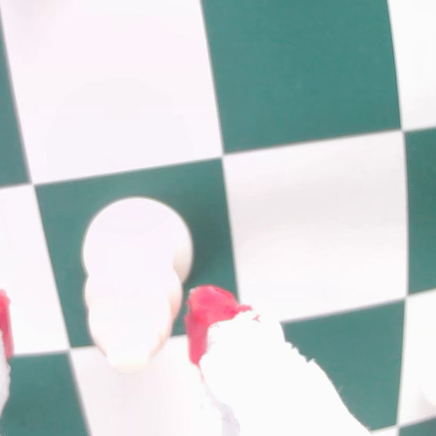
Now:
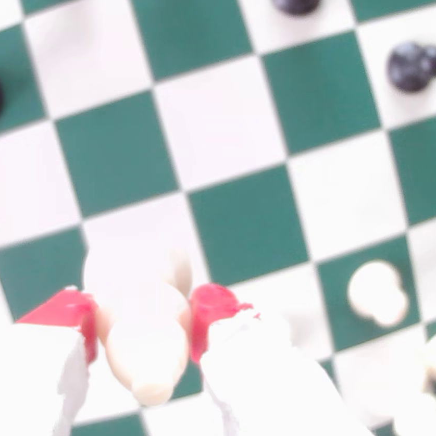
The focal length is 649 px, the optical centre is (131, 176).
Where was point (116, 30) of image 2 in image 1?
out of view
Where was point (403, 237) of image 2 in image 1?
out of view
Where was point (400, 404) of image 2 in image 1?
out of view
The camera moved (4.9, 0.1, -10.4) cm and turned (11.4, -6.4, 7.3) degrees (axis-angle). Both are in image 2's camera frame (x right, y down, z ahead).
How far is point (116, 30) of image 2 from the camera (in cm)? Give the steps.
Match in image 1: out of view, so can't triangulate
Depth by eye ≈ 21.8 cm
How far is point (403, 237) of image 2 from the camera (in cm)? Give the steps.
Match in image 1: out of view, so can't triangulate
Depth by eye ≈ 21.2 cm
